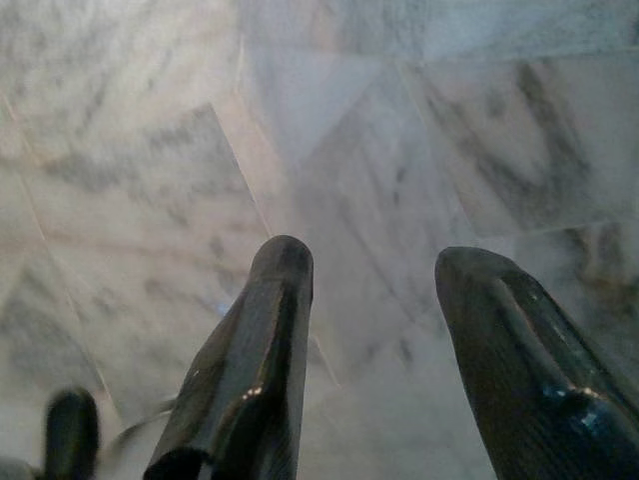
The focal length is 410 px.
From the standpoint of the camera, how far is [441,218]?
25.94 inches

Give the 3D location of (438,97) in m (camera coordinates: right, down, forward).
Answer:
(0.201, -0.235, 0.675)

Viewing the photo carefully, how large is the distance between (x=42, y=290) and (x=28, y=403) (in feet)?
0.533

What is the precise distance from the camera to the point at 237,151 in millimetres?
628

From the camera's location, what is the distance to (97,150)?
0.612 m

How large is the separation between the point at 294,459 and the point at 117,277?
61.1cm

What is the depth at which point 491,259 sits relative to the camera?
84 mm

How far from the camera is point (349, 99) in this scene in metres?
0.654

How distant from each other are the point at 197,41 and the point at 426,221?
469mm

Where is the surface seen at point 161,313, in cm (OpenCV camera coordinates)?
(-23.8, 11.4, 60.2)

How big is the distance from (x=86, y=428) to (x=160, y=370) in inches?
4.77

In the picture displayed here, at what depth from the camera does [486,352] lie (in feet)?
0.238

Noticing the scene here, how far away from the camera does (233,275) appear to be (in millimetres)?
614

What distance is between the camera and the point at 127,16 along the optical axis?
2.078ft

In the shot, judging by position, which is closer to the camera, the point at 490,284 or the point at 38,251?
the point at 490,284

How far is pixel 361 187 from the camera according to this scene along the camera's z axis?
25.37 inches

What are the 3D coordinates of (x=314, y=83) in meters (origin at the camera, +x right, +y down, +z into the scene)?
(-0.009, -0.249, 0.649)

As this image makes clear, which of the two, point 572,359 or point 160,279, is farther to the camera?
point 160,279

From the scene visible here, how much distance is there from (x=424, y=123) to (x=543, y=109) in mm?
244

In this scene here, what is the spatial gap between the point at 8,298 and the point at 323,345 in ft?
1.541
